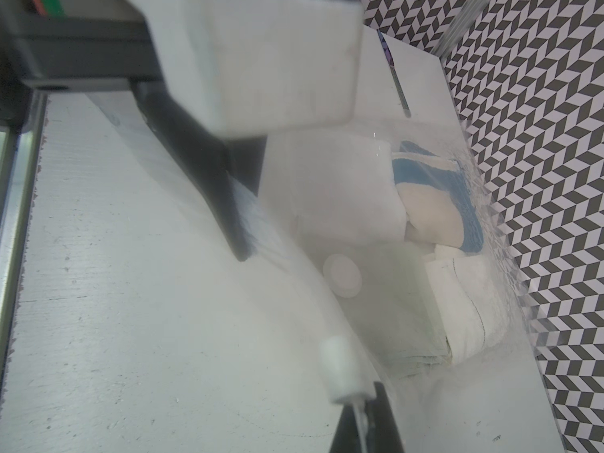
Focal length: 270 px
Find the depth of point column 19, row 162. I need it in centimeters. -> approximately 30.6 centimeters
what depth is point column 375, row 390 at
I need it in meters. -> approximately 0.080 meters
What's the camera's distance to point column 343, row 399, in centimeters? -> approximately 7.8 centimeters
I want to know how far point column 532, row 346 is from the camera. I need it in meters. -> approximately 0.435 meters
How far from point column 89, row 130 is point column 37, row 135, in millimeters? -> approximately 42 millimeters
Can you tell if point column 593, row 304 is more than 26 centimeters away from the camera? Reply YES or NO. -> YES
